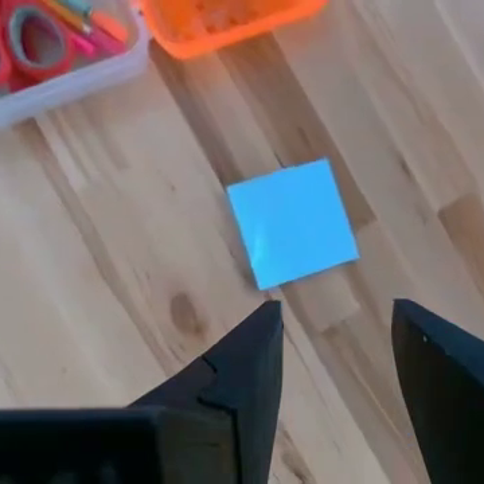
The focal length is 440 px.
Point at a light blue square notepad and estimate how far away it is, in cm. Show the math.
Location: (287, 202)
Opposite edges: (276, 173), (310, 273)
Span in pixels = √((310 - 276)² + (273 - 173)²) = 106 px
Real span ≈ 7.5 cm
Distance from the camera = focal length × real span / span in pixels = 440 × 7.5 / 106 = 31.1 cm
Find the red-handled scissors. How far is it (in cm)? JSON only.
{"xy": [20, 71], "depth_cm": 27.0}
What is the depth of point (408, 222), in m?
0.329
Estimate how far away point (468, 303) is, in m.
0.334
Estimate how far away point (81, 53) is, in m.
0.286
